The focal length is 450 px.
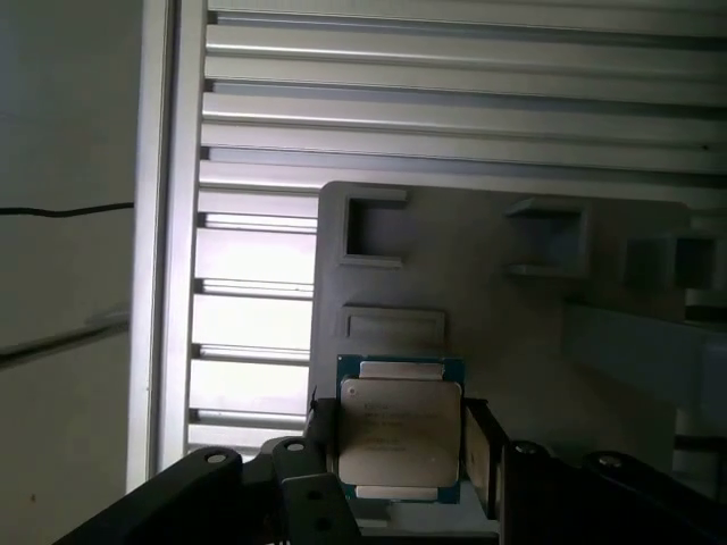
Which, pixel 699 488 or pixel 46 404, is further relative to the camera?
pixel 46 404

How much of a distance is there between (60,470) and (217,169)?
1.248 metres

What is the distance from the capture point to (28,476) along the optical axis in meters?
1.142

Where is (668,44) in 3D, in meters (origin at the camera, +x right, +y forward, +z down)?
(0.178, 0.260, -0.136)

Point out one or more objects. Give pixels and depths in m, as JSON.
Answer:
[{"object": "cpu", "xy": [400, 432], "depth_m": 0.155}]

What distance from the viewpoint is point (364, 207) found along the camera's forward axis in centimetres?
25.4

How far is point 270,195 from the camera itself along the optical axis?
26.6 centimetres

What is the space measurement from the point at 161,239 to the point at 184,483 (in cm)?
20.6

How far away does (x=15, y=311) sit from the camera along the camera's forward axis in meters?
1.125

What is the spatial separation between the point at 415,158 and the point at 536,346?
13.1 centimetres

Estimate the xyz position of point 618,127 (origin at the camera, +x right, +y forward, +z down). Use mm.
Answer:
(150, 262, -89)

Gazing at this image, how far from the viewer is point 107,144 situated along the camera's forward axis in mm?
1111

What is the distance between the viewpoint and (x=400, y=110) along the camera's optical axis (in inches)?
10.36

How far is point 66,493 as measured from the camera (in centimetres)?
114.3

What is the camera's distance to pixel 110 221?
1117mm

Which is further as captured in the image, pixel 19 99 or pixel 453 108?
pixel 19 99

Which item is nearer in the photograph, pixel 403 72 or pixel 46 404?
pixel 403 72

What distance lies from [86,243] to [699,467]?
125.5 cm
